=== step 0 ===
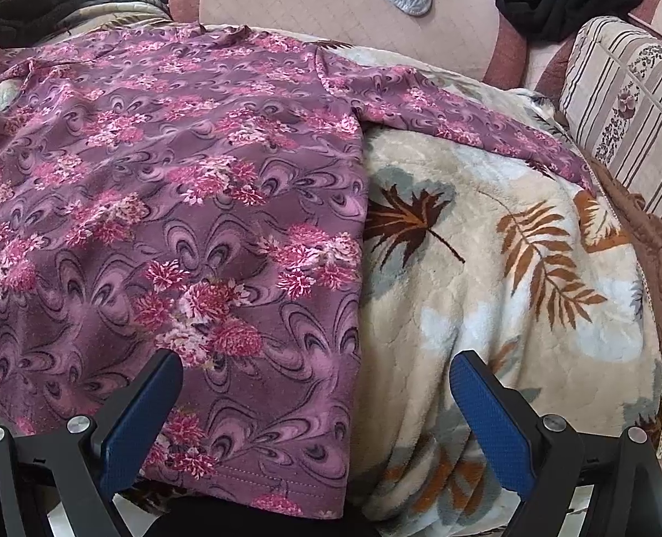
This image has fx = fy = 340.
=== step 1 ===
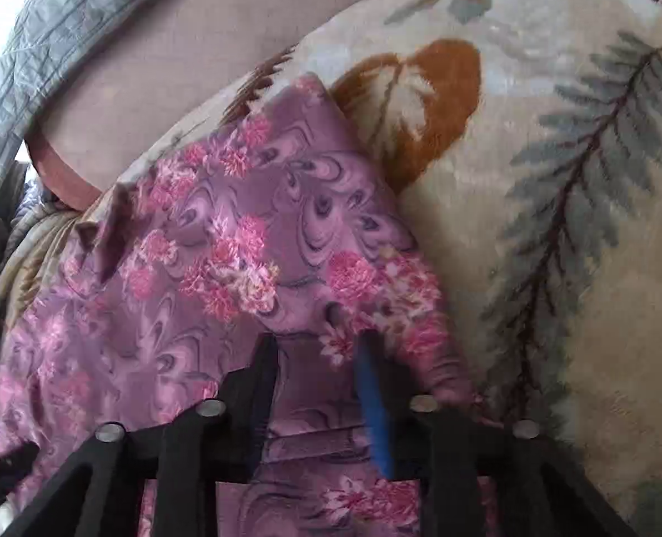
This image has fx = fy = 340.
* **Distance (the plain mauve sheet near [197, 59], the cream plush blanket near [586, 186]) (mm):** 377
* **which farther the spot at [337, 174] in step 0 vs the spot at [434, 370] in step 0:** spot at [337, 174] in step 0
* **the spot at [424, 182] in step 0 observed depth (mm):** 292
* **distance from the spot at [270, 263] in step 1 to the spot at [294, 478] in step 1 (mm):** 93
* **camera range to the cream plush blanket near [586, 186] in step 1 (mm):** 104
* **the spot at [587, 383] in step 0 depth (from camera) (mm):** 200
